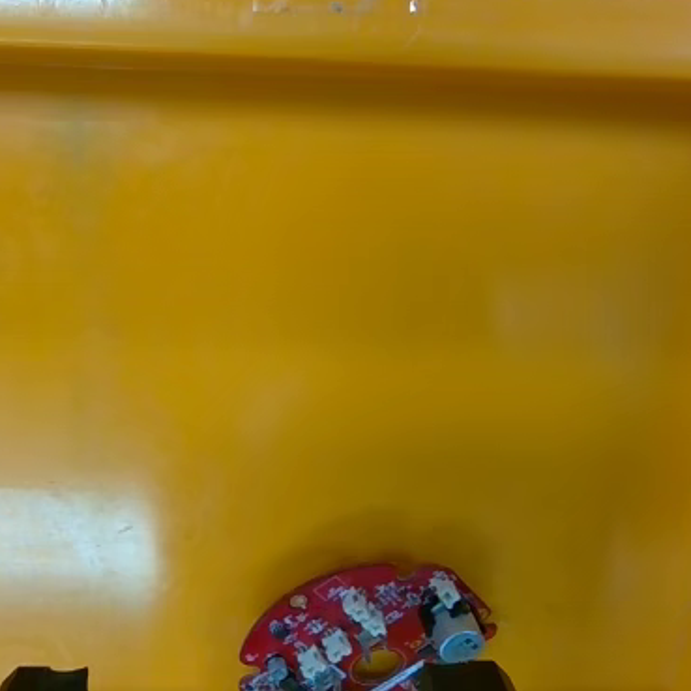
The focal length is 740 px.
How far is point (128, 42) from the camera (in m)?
0.137
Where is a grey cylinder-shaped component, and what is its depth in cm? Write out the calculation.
Pixel: (452, 637)
Endpoints: (433, 637), (484, 637)
Size in the image = 484 − 433 = 51 px
Real size ≈ 1.7 cm
Depth = focal length × real size ÷ size in the image = 740 × 1.7 ÷ 51 = 24.7 cm
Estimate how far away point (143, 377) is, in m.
0.232
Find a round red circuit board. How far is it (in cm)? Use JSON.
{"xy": [296, 620], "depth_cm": 25.2}
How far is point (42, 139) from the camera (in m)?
0.204
